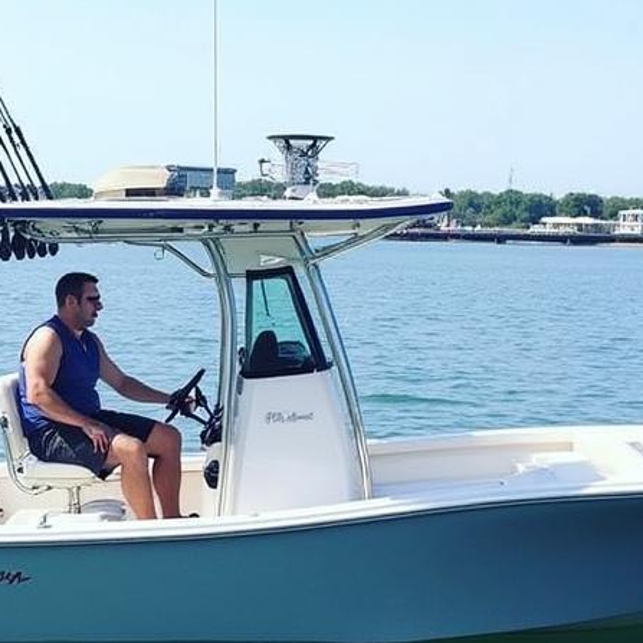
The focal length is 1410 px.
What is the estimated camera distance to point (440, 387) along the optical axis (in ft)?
66.2

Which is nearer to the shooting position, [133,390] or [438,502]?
[438,502]

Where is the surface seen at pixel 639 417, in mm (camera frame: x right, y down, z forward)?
(3794, 1154, 16753)

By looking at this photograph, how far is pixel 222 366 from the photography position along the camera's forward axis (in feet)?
25.6

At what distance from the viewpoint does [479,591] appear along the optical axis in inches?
291

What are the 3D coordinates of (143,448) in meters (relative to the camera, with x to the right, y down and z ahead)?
(-0.99, 0.70, 7.83)

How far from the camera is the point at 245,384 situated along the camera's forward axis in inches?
303

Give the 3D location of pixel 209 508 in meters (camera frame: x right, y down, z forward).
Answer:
(-0.63, 1.05, 7.87)

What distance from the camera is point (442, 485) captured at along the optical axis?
26.4ft

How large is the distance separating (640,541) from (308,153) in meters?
2.73

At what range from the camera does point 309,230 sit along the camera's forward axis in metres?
7.78

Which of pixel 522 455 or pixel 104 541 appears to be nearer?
pixel 104 541

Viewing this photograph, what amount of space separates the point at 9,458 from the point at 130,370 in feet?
47.0

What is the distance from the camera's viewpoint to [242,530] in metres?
7.16

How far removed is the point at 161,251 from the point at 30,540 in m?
1.78

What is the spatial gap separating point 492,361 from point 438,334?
6059 millimetres

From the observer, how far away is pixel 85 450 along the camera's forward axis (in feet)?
26.0

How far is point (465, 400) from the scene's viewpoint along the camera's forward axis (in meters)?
18.8

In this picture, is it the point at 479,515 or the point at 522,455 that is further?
the point at 522,455

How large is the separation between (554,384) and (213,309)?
740 inches

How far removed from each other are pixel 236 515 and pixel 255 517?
1.09 feet
